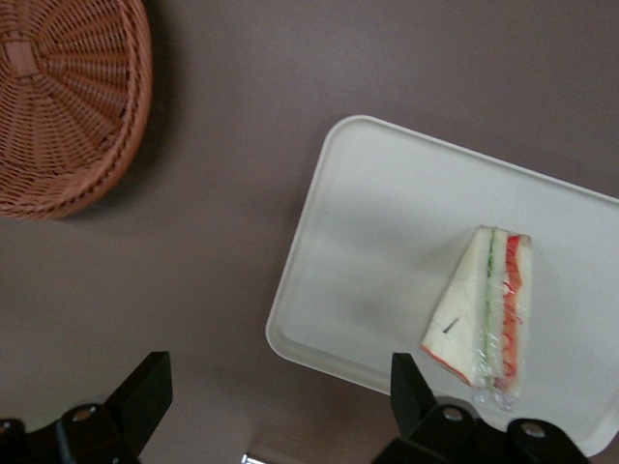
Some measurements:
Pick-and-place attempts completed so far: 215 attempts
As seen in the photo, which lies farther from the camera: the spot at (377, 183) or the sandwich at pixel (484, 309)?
The spot at (377, 183)
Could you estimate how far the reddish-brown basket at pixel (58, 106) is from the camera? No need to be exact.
14 inches
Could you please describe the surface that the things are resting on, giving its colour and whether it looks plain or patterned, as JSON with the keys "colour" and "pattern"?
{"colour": "greyish-brown", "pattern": "plain"}
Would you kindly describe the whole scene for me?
A white rectangular tray lies on a plain greyish-brown surface, with a wedge-shaped wrapped sandwich on it. Part of a round, reddish-brown woven basket is visible in the top left corner. The black fingers of a gripper reach in from the bottom edge.
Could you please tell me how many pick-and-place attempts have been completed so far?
215 attempts
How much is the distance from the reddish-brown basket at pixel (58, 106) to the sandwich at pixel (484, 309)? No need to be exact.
17 inches
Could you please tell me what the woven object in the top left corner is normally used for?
Holding or carrying items
